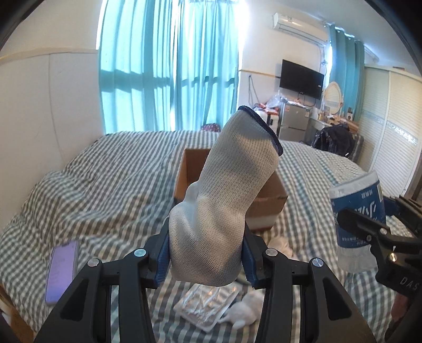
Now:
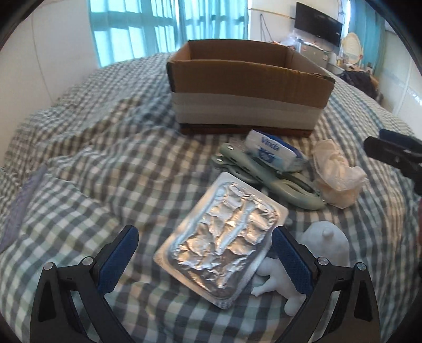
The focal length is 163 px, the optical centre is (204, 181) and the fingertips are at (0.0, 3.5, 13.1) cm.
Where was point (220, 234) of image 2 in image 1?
[204, 298]
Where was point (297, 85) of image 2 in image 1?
[258, 207]
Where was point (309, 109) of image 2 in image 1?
[268, 217]
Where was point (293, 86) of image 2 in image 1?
[255, 208]
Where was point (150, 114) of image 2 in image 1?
[159, 218]
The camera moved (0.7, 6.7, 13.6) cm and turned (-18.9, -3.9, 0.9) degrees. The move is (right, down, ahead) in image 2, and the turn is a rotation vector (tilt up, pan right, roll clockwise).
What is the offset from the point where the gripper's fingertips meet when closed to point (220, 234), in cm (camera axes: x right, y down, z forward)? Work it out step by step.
Match in image 1: (204, 298)
Lens distortion: too large to triangulate
Depth by eye ≈ 11.5 cm
Right of the camera ≈ 1.2 cm
Down from the camera ≈ 3.9 cm
Offset = (right, down, depth) - fingertips = (1.2, 3.9, 11.5) - (0.0, 3.5, 13.1) = (1.2, 0.4, -1.6) cm
If I closed now, would that point be between the fingertips? yes
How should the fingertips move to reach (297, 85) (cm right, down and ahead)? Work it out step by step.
Match in image 1: (258, 207)
Lens distortion: too large to triangulate
Depth by eye ≈ 14.5 cm
Right of the camera ≈ 11.0 cm
Down from the camera ≈ -11.4 cm
Offset = (right, down, depth) - fingertips = (11.0, -11.4, 14.5) - (0.0, 3.5, 13.1) = (11.0, -14.9, 1.4) cm
If I closed now, would that point be between the fingertips? no
